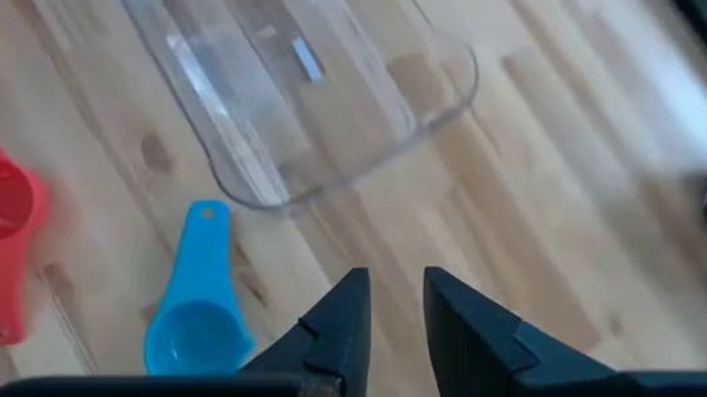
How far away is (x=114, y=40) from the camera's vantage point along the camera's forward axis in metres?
0.354

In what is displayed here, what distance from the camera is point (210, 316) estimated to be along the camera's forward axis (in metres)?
0.297

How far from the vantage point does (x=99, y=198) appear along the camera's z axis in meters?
0.330

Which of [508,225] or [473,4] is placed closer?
[508,225]

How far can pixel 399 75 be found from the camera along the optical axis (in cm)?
37.0

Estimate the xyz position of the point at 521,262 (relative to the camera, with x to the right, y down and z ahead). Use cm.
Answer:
(13.8, 5.2, 34.9)

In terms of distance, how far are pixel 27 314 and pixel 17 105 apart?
6.29 inches

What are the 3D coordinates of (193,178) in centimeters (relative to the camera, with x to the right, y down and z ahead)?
(-12.5, -1.5, 33.9)

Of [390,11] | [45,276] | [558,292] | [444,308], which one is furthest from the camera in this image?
[390,11]

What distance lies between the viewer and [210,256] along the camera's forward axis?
0.985 feet

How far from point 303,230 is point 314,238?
10 mm

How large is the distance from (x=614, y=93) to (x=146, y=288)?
1.397ft

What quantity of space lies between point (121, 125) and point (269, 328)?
0.196m

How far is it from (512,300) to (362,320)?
30.0cm

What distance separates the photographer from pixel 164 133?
1.126 ft

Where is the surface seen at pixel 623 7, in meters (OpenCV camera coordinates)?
(0.253, -0.179, 0.401)

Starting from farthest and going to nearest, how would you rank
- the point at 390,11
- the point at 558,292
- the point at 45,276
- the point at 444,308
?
1. the point at 390,11
2. the point at 558,292
3. the point at 45,276
4. the point at 444,308

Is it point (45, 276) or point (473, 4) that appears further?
point (473, 4)

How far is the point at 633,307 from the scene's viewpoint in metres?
0.350

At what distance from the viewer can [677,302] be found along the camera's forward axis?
0.354 m

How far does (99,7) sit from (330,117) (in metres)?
0.210

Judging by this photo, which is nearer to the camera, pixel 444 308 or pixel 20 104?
pixel 444 308

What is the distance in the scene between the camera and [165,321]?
0.290 metres
